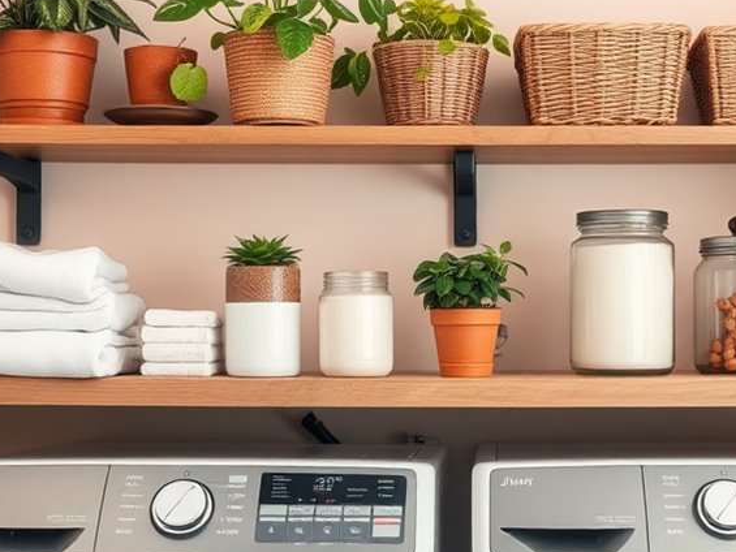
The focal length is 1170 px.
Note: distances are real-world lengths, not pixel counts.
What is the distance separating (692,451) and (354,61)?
793 millimetres

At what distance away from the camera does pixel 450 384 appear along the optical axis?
5.36 ft

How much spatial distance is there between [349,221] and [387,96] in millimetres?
278

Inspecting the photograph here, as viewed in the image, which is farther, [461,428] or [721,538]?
[461,428]

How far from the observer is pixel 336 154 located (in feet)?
6.11

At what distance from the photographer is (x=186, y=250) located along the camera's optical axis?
6.59 feet

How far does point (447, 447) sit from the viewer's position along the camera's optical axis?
1975 mm

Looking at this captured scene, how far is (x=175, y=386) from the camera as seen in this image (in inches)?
65.5

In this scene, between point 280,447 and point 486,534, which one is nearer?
point 486,534

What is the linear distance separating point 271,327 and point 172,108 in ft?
1.27

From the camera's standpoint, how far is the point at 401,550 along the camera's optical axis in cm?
152

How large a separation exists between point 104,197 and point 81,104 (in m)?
0.22

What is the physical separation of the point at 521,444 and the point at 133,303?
25.3 inches

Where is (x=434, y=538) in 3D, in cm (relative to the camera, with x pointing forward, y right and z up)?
(155, 9, -35)

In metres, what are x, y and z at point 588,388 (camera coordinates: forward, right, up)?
(1.61, 0.31, -0.16)

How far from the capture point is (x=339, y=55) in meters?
1.97

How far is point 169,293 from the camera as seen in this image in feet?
6.60

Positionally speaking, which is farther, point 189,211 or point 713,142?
point 189,211

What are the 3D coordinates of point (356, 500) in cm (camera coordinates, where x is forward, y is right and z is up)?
(155, -1, -30)

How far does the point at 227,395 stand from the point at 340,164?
19.7 inches

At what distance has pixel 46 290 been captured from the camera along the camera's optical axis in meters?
1.67
